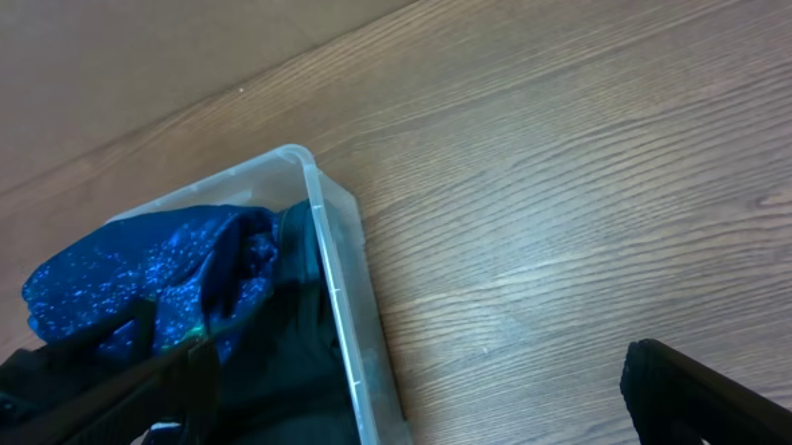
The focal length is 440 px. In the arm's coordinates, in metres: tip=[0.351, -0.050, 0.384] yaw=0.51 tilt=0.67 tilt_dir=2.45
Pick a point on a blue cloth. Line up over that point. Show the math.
Blue cloth: at (187, 258)
Spot straight below the gripper: (524, 302)
Offset right in the picture ≈ -0.257 m
Offset up in the picture ≈ 0.036 m
Picture right, in the arm's axes = (cos(yaw), sin(yaw)) = (cos(0.51), sin(0.51)) = (0.873, 0.488)
Picture up, in the arm's axes = (-sin(yaw), cos(yaw)) = (-0.488, 0.873)
Move = offset right × picture right + offset up × picture up = -0.257 × (0.873, 0.488) + 0.036 × (-0.488, 0.873) = (-0.242, -0.094) m
Goal = tip + move = (0.351, -0.050) + (-0.242, -0.094) = (0.109, -0.144) m
Length of the move = √((-0.242)² + (-0.094)²) = 0.260 m
Lined up before moving (within 0.02 m)? 0.260 ≥ 0.02, so no
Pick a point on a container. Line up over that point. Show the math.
Container: at (280, 178)
Spot straight below the gripper: (524, 302)
Offset right in the picture ≈ -0.246 m
Offset up in the picture ≈ 0.128 m
Picture right, in the arm's axes = (cos(yaw), sin(yaw)) = (cos(0.51), sin(0.51)) = (0.873, 0.488)
Picture up, in the arm's axes = (-sin(yaw), cos(yaw)) = (-0.488, 0.873)
Move = offset right × picture right + offset up × picture up = -0.246 × (0.873, 0.488) + 0.128 × (-0.488, 0.873) = (-0.277, -0.008) m
Goal = tip + move = (0.351, -0.050) + (-0.277, -0.008) = (0.074, -0.058) m
Length of the move = √((-0.277)² + (-0.008)²) = 0.277 m
Lined up before moving (within 0.02 m)? 0.277 ≥ 0.02, so no
